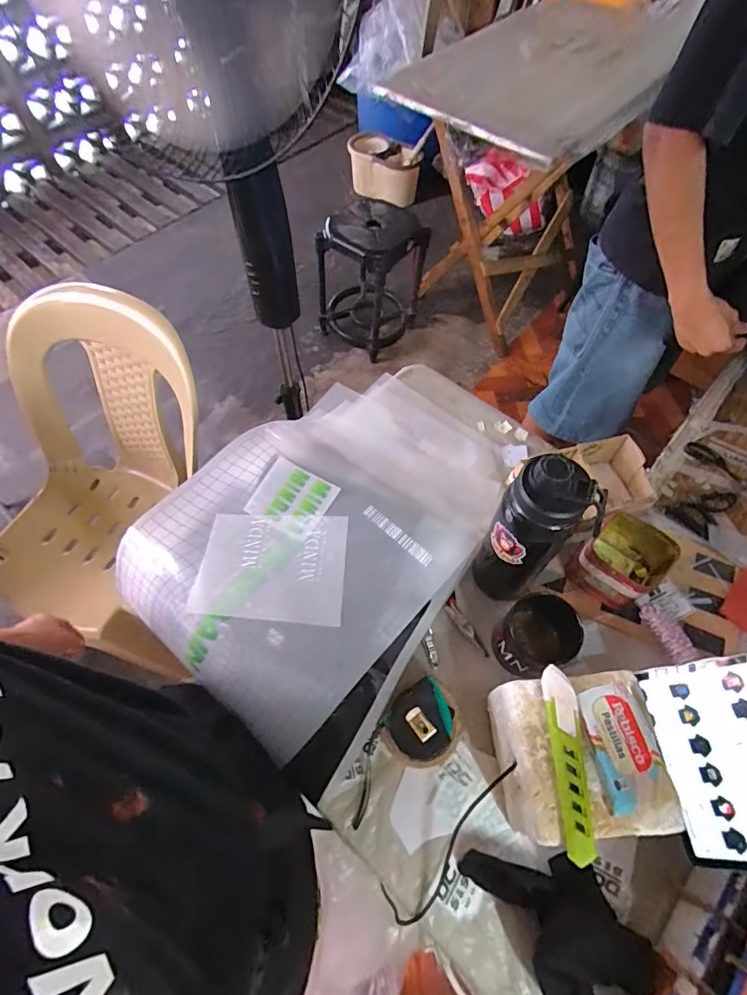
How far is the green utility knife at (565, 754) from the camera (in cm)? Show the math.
Edges: (556, 667), (583, 869)
True size across the view ≈ 19.0 cm
Size in pixels = √((583 − 556)² + (869 − 667)²) = 204 px
Focal length ≈ 470 px
Distance = focal length × true size ÷ size in pixels = 470 × 19.0 ÷ 204 = 43.8 cm
